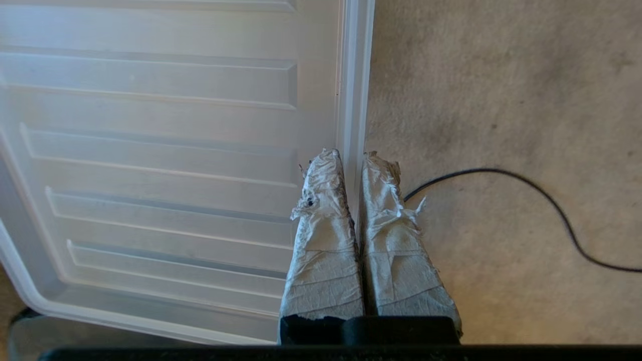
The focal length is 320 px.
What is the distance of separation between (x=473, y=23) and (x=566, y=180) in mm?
322

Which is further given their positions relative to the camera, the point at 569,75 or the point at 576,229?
the point at 576,229

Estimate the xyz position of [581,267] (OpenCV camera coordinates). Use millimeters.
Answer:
(515, 170, 630)

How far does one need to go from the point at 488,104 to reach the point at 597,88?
0.553ft

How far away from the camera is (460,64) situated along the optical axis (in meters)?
0.492

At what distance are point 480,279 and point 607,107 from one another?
37.2cm

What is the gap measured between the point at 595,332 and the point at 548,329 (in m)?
0.100

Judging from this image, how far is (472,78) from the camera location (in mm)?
498

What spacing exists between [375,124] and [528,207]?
0.324 meters

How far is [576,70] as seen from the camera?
0.489 metres

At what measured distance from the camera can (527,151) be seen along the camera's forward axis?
53.8 cm

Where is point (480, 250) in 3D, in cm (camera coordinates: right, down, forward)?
(30.6, 13.2, 61.8)

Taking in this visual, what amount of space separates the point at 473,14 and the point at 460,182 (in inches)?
10.42

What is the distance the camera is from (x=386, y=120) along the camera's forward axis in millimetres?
527

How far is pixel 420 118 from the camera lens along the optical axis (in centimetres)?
52.3

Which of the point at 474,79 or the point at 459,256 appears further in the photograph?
the point at 459,256

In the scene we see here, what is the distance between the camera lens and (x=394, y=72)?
0.501 meters

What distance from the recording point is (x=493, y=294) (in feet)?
2.165

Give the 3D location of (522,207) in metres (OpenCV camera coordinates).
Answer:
(0.365, 0.045, 0.579)

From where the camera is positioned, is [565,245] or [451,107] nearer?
[451,107]

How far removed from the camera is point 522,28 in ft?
1.544
